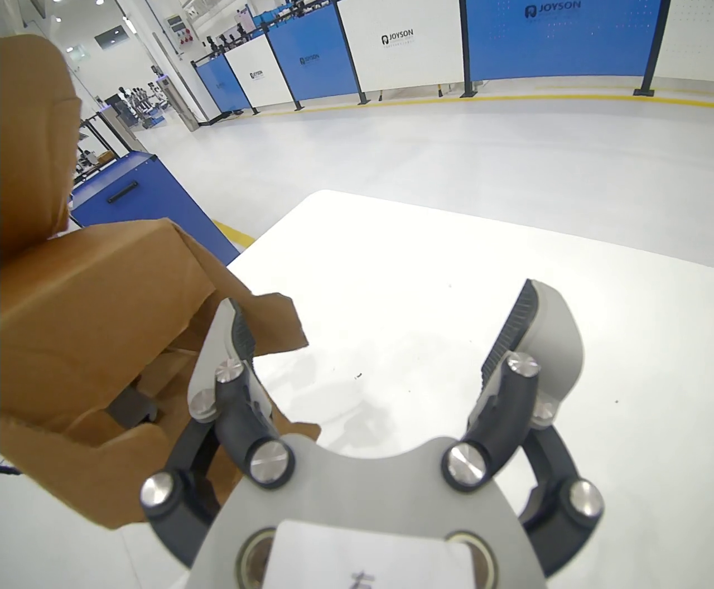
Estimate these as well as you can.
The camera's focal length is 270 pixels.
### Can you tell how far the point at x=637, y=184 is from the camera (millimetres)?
1339 mm.

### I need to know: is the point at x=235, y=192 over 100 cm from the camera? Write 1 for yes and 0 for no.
1

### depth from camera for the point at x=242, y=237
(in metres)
2.154 m.

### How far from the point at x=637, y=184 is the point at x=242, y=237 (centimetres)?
257.6 cm.

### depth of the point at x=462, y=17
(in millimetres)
2216 mm.

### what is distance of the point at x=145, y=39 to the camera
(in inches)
158.5 in.

